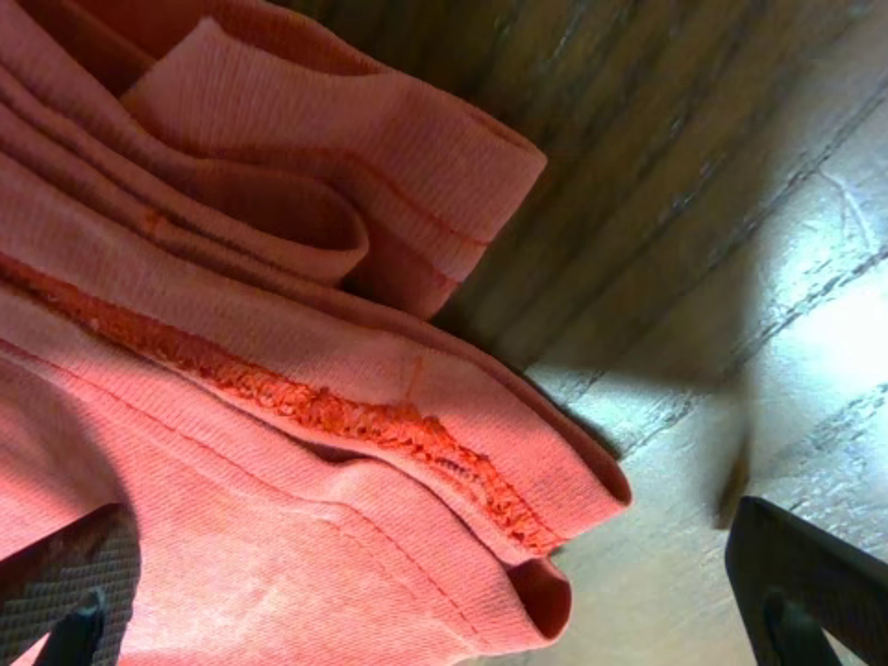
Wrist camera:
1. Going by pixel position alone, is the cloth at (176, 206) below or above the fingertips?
The cloth at (176, 206) appears above the fingertips in the frame.
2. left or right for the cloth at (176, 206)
I'd say left.
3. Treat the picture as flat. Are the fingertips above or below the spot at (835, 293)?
In the picture, the fingertips are below the spot at (835, 293).
